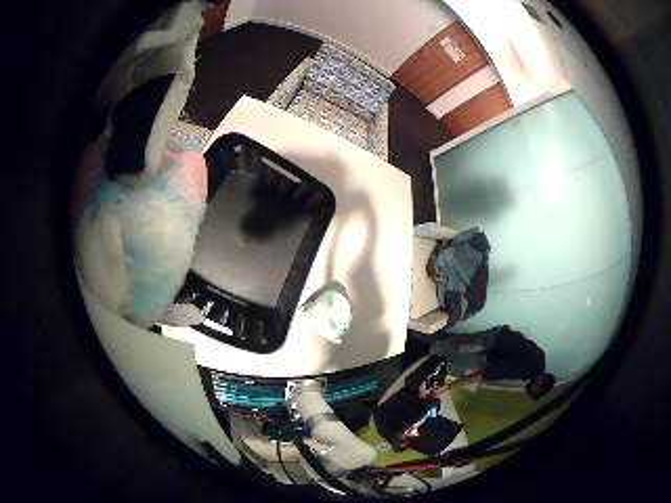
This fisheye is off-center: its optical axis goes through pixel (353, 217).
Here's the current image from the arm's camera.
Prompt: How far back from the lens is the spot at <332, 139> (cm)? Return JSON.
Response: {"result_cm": 53.8}

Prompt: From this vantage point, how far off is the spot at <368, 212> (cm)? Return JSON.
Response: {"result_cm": 55.5}

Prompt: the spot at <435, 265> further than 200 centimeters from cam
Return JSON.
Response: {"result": false}

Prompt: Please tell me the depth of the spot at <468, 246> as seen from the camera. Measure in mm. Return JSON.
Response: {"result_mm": 1178}

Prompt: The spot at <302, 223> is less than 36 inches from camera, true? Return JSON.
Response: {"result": true}

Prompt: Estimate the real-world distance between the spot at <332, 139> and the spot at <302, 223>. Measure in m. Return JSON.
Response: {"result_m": 0.330}

